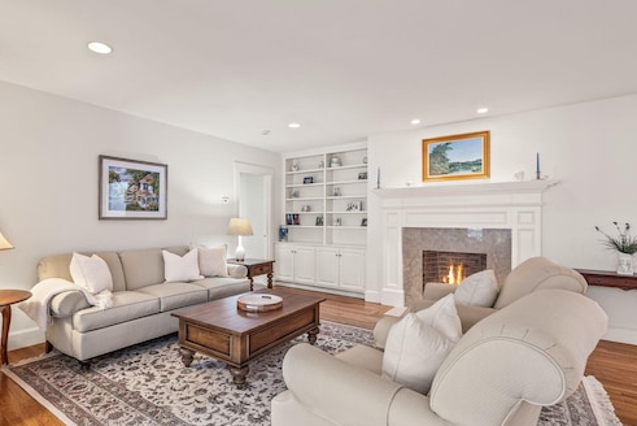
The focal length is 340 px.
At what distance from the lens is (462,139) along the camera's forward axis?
15.5 feet

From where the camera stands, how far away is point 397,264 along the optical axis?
16.5 feet

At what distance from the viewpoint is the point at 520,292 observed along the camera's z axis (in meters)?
2.33

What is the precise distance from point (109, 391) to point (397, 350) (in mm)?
2131

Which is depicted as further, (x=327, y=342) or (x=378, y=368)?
(x=327, y=342)

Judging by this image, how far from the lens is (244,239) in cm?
644

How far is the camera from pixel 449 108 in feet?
13.5

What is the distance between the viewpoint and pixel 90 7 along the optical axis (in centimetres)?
197

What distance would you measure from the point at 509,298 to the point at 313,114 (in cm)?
283

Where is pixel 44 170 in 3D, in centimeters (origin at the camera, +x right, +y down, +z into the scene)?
(-278, -43, 319)

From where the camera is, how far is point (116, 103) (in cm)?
359

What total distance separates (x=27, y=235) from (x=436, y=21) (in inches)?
154

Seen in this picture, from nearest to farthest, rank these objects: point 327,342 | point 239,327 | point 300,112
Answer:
point 239,327
point 327,342
point 300,112

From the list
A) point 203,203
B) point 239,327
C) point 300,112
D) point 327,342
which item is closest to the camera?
point 239,327

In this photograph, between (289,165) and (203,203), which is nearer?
(203,203)

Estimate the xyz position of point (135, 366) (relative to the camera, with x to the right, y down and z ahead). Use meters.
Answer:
(-1.55, 1.30, 2.64)

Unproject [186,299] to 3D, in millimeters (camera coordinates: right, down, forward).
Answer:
(-1387, 901, 3352)

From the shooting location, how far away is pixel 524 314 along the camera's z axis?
3.52 ft

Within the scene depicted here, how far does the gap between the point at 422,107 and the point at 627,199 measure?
2.30m

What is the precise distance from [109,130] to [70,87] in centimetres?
69

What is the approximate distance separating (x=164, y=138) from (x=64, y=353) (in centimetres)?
277

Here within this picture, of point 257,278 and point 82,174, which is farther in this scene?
point 257,278

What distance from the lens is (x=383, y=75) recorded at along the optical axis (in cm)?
315
